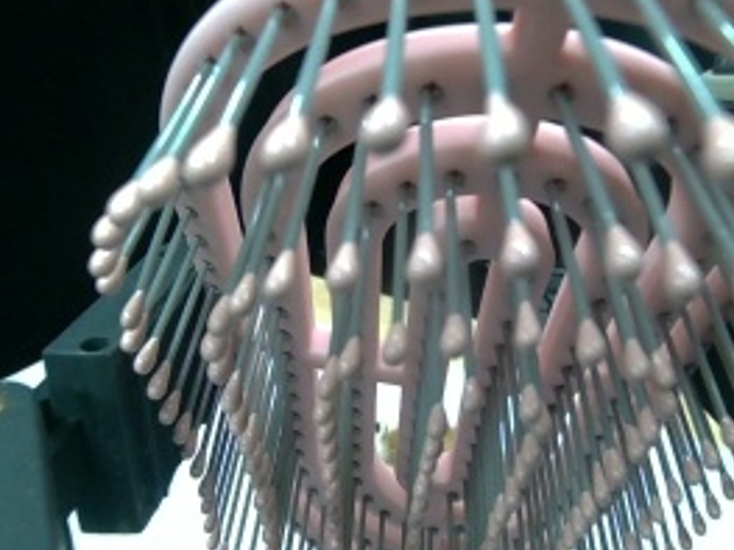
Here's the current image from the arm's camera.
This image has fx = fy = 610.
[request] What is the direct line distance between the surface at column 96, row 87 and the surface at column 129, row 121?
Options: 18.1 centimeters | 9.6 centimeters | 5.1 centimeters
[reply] 9.6 centimeters
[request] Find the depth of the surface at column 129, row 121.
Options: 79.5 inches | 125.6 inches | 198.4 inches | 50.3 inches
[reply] 50.3 inches
